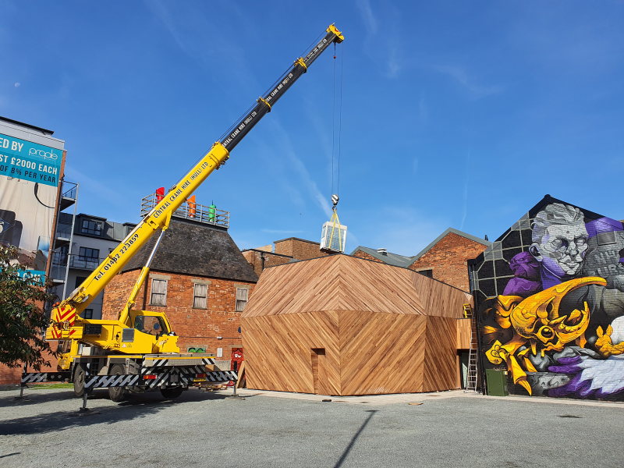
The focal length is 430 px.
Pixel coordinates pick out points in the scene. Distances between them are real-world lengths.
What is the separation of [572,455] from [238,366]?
14895mm

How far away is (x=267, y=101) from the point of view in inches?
648

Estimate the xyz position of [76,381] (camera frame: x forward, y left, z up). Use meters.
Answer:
(13.42, 7.26, -4.56)

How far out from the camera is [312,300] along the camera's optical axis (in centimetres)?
1639

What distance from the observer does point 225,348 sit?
25375mm

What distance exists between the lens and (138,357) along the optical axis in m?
12.6

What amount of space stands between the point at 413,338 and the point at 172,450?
37.7 feet

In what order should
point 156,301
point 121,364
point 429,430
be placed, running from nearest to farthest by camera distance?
point 429,430 → point 121,364 → point 156,301

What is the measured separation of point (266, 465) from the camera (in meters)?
5.86

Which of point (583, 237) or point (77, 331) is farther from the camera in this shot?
point (583, 237)

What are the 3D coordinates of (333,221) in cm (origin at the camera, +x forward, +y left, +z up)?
(2100, -104, 58)

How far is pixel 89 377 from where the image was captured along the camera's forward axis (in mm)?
11867

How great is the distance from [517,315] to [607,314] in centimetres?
282

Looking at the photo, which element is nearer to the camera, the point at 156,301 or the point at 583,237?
the point at 583,237

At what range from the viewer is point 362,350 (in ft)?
50.9

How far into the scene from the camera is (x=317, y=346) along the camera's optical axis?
15.8m

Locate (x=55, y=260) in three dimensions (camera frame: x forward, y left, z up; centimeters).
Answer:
(3117, 1838, -193)

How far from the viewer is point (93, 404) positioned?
12.5m

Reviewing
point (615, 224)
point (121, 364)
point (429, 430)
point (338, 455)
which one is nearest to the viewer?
point (338, 455)

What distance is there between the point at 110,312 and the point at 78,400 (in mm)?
12083

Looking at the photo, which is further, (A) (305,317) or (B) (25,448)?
(A) (305,317)

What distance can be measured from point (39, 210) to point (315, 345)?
1744 cm

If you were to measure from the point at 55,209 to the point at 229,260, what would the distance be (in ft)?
33.1
